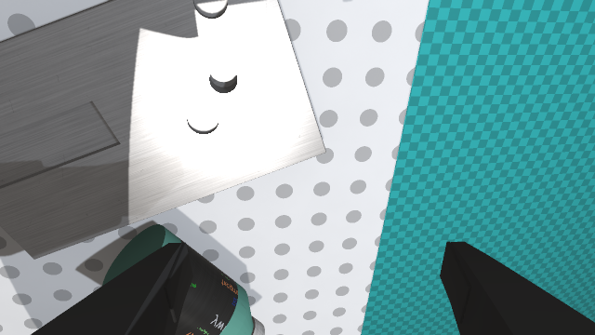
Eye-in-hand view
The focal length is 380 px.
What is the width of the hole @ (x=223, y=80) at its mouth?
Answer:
around 16 millimeters
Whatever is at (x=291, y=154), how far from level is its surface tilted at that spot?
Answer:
around 0°
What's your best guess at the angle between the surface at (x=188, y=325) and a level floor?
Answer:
around 8°
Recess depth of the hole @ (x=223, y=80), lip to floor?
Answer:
around 11 millimeters
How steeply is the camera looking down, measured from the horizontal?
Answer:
around 58°
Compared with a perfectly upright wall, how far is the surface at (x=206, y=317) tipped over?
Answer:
around 60°
